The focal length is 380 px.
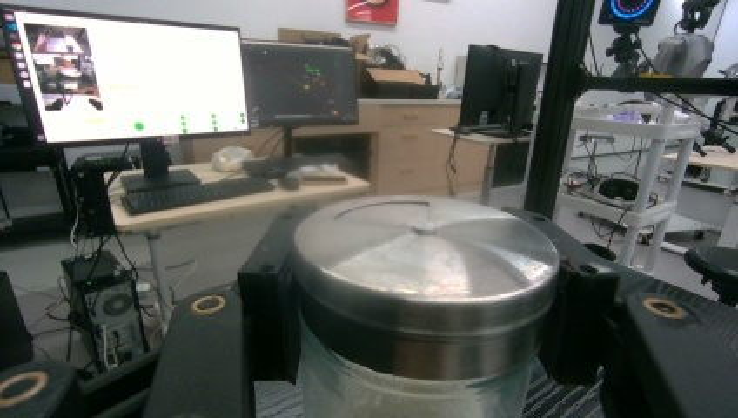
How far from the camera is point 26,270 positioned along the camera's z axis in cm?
198.6

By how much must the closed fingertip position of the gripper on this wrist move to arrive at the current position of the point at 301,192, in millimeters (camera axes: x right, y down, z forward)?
(-232, -66, 1129)

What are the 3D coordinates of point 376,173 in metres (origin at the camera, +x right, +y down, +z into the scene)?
(0.052, -0.279, 2.862)

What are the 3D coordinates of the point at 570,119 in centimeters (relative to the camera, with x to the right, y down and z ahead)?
(66.4, -30.2, 125.0)

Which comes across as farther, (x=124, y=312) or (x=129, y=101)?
(x=124, y=312)

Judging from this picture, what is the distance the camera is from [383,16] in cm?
301.8

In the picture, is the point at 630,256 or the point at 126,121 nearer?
the point at 126,121

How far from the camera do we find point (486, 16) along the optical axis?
11.345 ft

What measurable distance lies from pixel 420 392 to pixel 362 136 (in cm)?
270.5

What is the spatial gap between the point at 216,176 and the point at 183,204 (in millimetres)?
268

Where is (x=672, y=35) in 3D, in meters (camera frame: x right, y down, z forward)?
(1.954, -1.127, 2.424)

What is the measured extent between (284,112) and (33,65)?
734 mm

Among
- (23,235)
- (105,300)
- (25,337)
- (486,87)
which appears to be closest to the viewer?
(105,300)

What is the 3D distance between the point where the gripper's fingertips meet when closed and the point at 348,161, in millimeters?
2630

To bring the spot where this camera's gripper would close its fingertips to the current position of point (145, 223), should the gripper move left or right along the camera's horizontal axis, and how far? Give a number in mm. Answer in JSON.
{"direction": "left", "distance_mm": 589}

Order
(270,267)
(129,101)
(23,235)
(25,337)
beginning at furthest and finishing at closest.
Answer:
(23,235)
(25,337)
(129,101)
(270,267)

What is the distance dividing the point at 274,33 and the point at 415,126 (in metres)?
1.209

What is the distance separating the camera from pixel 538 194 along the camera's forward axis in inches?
51.98

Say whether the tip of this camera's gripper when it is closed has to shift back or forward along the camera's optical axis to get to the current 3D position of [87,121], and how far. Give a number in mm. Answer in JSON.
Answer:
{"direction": "forward", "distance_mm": 963}

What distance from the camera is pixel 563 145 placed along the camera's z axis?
1268mm

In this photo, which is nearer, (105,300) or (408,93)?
(105,300)

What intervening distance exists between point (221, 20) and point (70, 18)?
1.637 metres

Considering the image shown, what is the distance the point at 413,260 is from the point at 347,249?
1.4 cm

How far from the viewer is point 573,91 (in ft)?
3.985

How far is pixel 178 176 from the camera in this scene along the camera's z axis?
1300mm

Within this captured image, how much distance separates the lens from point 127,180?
123.8 centimetres

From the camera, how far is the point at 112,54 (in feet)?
3.531
